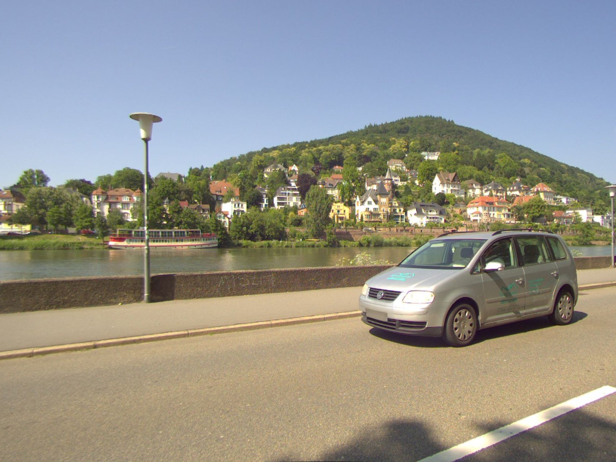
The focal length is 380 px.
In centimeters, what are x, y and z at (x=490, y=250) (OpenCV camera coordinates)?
(362, 38, 734)

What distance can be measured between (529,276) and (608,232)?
17.0m

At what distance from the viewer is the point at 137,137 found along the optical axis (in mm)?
8365

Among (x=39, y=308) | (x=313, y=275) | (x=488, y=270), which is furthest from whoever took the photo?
(x=313, y=275)

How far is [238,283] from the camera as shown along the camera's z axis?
9567 millimetres

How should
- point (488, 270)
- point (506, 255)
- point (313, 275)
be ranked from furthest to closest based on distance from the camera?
1. point (313, 275)
2. point (506, 255)
3. point (488, 270)

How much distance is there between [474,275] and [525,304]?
126cm

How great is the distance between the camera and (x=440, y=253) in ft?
23.8

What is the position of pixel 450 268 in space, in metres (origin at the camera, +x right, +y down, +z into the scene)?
(2.30, 0.59, 6.02)

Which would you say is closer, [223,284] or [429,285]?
[429,285]

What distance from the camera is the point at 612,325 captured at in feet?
20.3

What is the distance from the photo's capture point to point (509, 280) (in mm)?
5874

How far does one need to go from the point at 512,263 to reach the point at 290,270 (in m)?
5.79

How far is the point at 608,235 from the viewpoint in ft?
60.9

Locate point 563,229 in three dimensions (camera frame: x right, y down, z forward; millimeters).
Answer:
(4889, -31, 7026)

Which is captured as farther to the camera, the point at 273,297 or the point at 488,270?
the point at 273,297

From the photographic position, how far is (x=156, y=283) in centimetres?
867

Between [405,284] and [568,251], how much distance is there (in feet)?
11.2

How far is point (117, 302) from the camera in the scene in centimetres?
831

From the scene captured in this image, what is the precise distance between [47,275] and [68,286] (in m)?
0.45

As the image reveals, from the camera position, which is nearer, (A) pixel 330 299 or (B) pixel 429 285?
(B) pixel 429 285

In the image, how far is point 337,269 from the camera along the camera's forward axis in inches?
432

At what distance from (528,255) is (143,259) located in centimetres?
772
